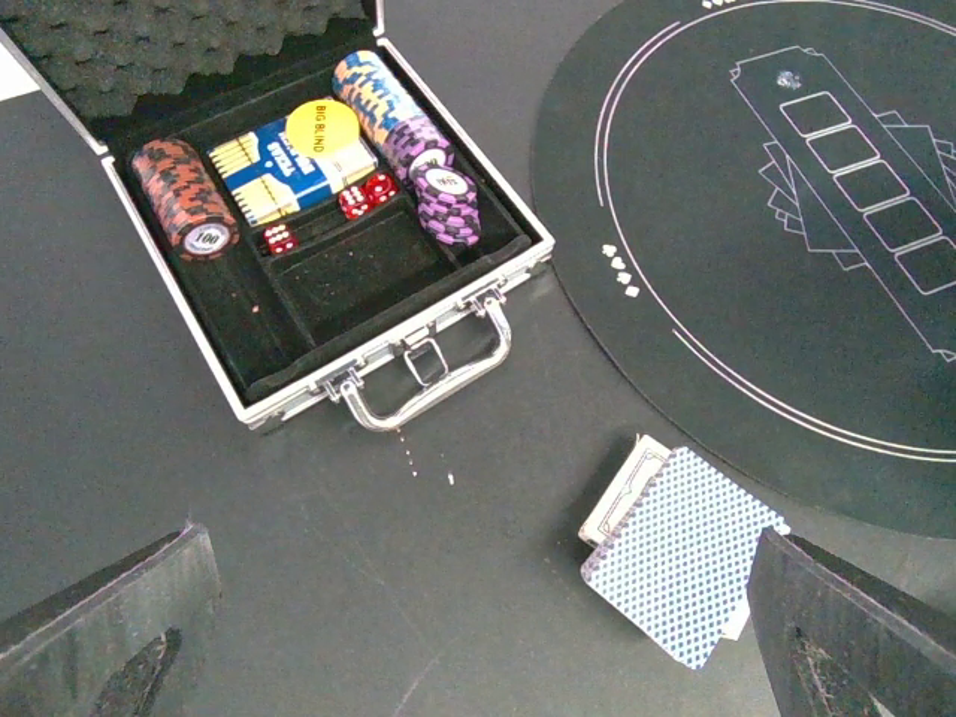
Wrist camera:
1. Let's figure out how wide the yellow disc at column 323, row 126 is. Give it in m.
0.047 m
